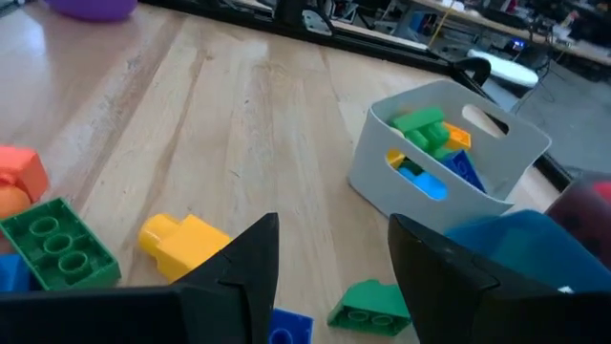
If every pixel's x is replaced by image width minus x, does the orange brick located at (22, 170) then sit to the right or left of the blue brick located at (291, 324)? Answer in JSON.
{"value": "right"}

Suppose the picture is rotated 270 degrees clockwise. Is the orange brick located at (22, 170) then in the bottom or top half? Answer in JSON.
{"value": "bottom"}

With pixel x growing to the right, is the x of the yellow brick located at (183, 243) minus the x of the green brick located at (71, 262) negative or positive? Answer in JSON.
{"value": "positive"}

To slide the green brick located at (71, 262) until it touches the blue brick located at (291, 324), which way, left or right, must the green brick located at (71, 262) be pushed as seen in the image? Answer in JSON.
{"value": "right"}

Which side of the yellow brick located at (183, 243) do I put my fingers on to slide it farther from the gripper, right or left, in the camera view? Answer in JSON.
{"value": "right"}

